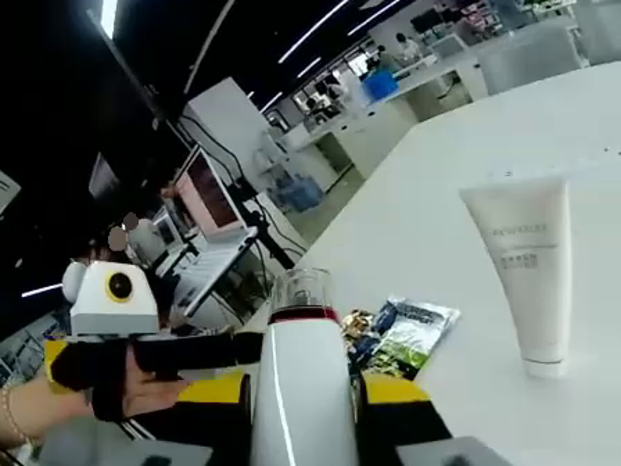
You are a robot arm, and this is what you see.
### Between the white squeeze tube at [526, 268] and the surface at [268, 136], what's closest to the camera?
The white squeeze tube at [526, 268] is the nearer one.

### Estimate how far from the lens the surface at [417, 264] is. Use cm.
The camera is 42 cm from the surface at [417, 264].

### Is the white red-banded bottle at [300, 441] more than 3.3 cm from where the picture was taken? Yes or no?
Yes.

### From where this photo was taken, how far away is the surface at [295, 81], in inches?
Roughly 210 in from the viewpoint.

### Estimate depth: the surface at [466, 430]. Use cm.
Close to 18 cm.

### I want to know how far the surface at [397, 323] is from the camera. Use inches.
14 in, roughly.

